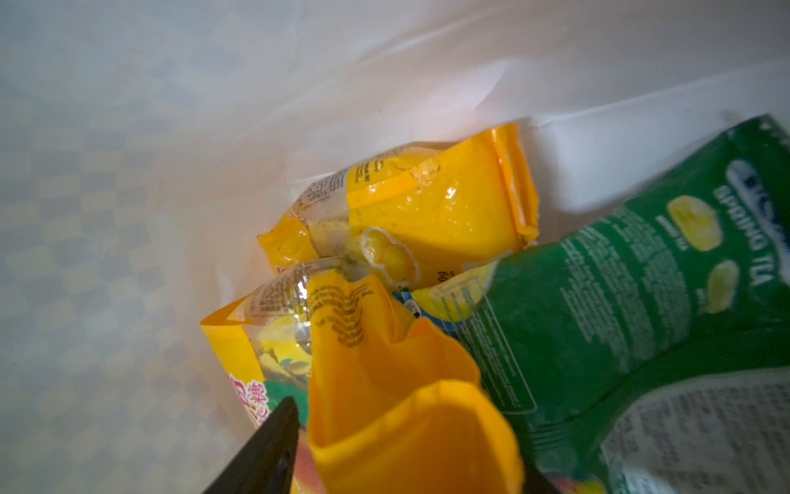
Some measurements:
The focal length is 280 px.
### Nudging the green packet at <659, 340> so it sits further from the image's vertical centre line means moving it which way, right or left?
Right

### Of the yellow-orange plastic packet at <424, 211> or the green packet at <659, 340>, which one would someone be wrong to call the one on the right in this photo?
The yellow-orange plastic packet

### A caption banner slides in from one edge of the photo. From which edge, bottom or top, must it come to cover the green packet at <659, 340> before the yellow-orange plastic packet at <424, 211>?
Bottom

